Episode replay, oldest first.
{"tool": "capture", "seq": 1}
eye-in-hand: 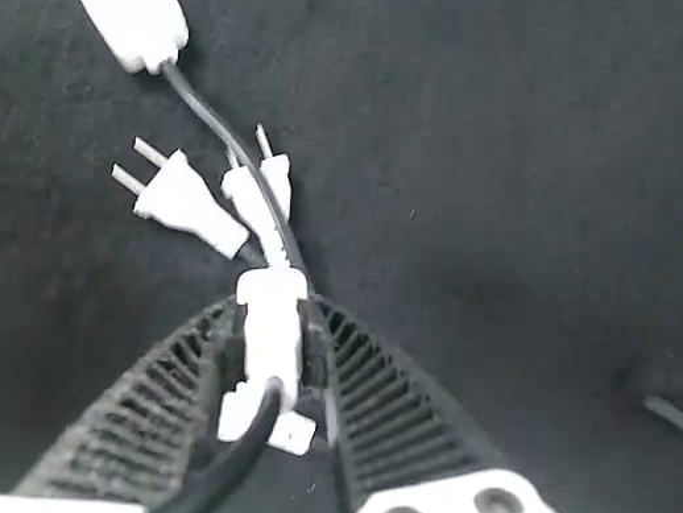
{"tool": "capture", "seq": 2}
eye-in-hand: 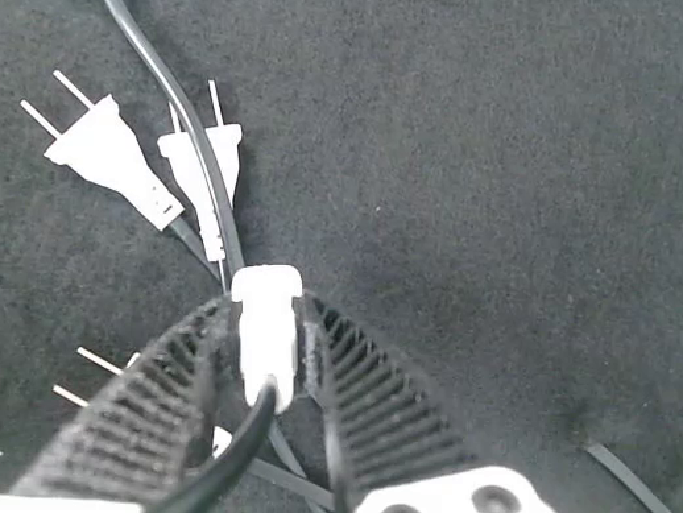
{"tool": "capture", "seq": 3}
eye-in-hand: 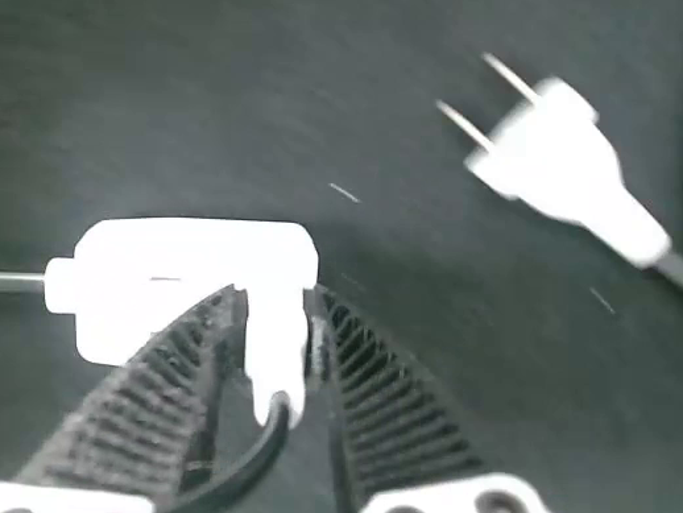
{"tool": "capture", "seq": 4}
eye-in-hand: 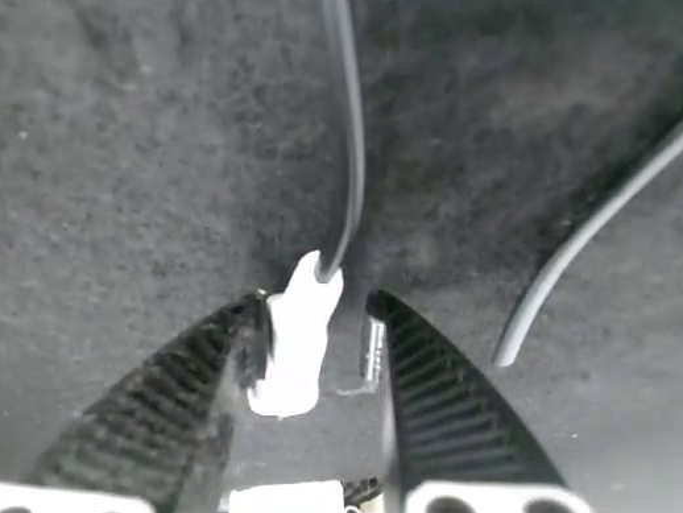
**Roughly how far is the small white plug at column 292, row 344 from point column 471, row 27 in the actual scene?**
72 mm

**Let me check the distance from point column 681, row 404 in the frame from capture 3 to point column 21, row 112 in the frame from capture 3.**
170 mm

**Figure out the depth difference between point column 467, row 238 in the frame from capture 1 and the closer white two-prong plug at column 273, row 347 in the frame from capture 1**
101 mm

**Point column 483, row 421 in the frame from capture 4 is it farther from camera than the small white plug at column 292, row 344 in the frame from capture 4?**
no

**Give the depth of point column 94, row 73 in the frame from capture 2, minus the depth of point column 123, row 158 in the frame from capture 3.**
39 mm

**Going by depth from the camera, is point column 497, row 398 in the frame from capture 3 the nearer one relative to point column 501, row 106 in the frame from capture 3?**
no

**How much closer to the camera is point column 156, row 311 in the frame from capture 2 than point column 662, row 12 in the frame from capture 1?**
63 mm

